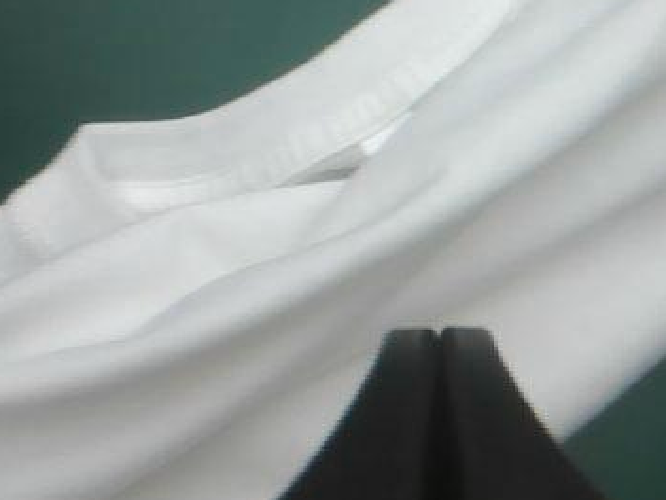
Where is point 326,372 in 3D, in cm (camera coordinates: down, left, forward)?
(3.1, 0.1, 24.9)

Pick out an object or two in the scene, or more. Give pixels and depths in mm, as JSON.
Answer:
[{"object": "collar", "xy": [309, 131], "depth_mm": 255}]

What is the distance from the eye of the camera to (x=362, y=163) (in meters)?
0.246

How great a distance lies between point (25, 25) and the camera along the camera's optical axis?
0.844ft

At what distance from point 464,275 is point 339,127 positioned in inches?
2.08

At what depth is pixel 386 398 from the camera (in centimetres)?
9.8

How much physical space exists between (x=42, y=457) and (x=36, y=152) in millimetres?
78

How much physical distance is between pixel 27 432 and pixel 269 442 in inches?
2.27

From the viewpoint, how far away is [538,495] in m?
0.080

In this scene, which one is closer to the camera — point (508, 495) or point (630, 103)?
point (508, 495)

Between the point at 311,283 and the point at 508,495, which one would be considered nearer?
the point at 508,495

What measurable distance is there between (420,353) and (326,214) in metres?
0.134

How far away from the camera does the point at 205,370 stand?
23.0 centimetres

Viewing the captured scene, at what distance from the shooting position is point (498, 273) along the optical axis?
0.250 metres

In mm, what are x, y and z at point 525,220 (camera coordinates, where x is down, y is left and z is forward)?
(-8, -51, 245)

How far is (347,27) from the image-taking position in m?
0.257

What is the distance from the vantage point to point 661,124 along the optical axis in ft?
0.790
